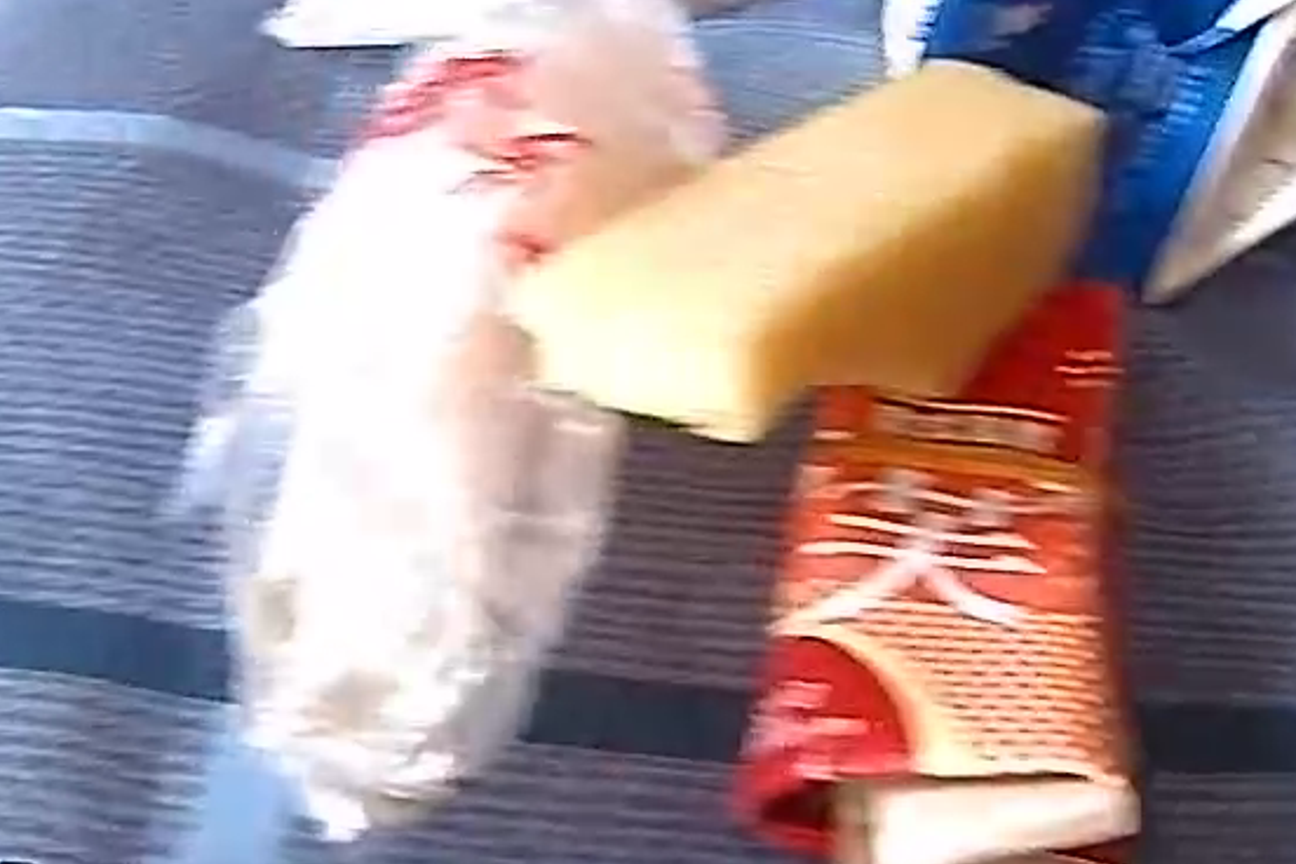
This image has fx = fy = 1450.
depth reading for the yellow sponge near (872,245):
17 cm
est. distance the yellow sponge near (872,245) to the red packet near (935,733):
6 cm
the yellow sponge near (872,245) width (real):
4 cm
